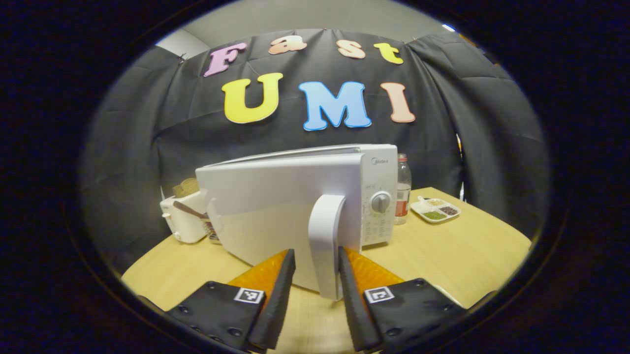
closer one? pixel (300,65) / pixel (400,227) I'd say pixel (400,227).
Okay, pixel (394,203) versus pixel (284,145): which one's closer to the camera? Pretty sure it's pixel (394,203).
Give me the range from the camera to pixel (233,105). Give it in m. 0.654 m.
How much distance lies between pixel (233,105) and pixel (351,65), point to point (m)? Estimated: 0.737 m.
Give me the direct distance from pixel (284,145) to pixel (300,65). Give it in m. 0.566 m or so.
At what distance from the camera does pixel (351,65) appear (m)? It's roughly 0.691 m from the lens.
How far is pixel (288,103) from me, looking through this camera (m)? 0.702 m, roughly.
